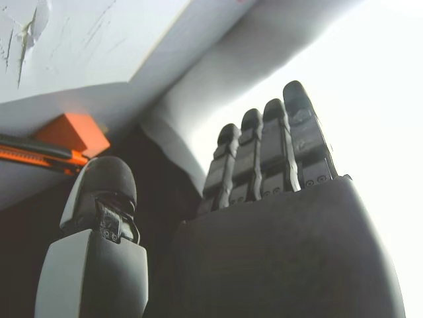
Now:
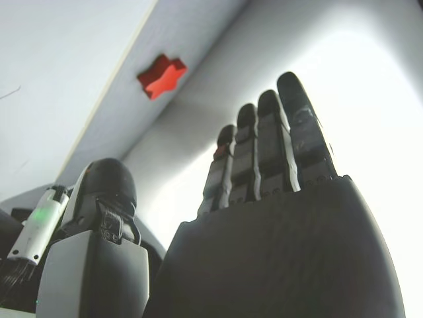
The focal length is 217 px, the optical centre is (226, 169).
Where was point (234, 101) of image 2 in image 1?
[316, 18]
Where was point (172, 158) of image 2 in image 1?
[230, 83]
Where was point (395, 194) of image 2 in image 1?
out of view
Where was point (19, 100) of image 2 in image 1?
out of view
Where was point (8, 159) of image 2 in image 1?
[112, 28]
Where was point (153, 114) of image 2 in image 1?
[222, 28]
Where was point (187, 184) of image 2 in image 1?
[240, 113]
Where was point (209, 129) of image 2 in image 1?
[278, 51]
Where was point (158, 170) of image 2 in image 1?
[213, 95]
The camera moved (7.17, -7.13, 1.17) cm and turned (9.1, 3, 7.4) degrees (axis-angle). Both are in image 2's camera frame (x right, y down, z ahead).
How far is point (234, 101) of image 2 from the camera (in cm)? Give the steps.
Match in image 1: (316, 18)
Lens distortion: small
Without the rotation = (316, 18) rotated by (-9.1, -3, -7.4) degrees = (280, 58)
Shift in x = 280 − 234 = 46 px
Pixels from centre = 280 − 226 = 54 px
Depth = (focal length × move right − pixels from centre × move ahead) / shift = (217 × 7.17 − 54 × 1.17) / 46 = (1555.89 − 63.18) / 46 = 1492.71 / 46 = 32.5 cm
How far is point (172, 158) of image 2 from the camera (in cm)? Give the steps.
Match in image 1: (230, 83)
Lens distortion: small
Without the rotation = (230, 83) rotated by (-9.1, -3, -7.4) degrees = (210, 122)
Shift in x = 210 − 172 = 38 px
Pixels from centre = 210 − 226 = -16 px
Depth = (focal length × move right − pixels from centre × move ahead) / shift = (217 × 7.17 − (-16) × 1.17) / 38 = (1555.89 − (-18.72)) / 38 = 1574.61 / 38 = 41.4 cm
